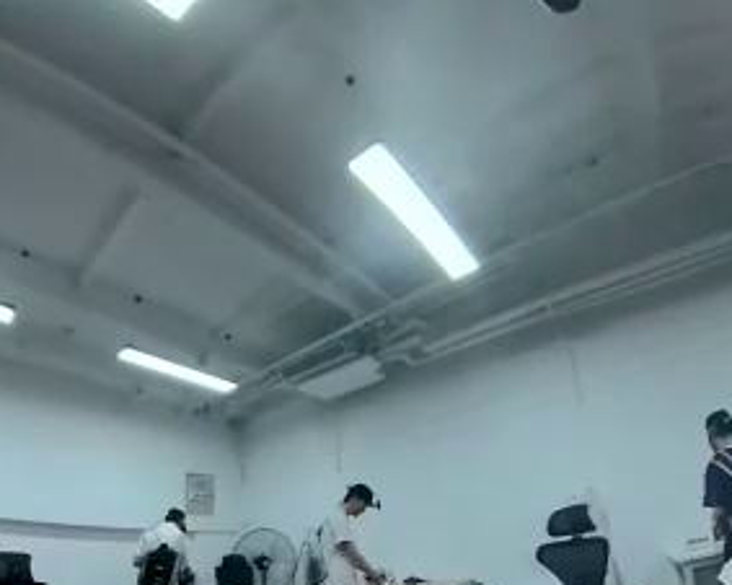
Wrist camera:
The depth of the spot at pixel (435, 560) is 9.8 ft.
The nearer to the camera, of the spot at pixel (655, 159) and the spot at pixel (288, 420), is the spot at pixel (655, 159).
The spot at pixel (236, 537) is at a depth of 14.1 ft.
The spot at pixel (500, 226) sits 11.8 ft from the camera.
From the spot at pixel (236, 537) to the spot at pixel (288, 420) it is 5.8 ft.
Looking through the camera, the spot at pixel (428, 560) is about 9.9 ft away.
